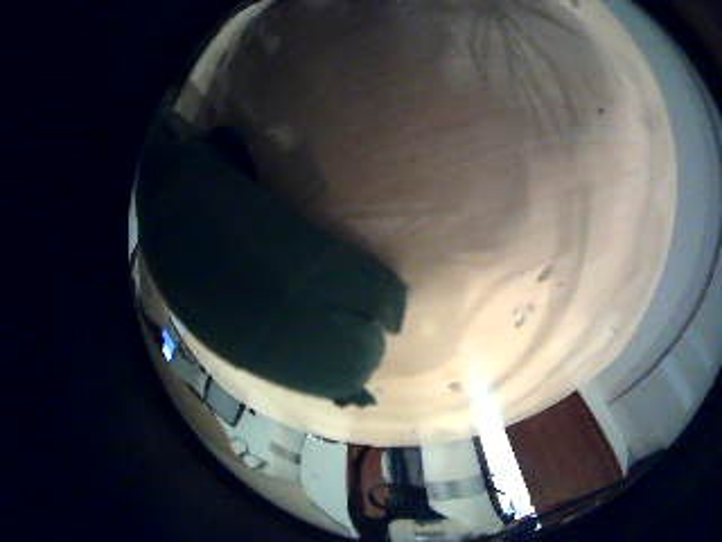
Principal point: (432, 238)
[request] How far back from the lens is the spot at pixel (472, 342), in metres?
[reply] about 0.051 metres
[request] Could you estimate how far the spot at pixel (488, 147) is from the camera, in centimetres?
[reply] about 3.4 centimetres
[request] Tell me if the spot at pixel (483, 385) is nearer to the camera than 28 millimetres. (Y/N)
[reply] N
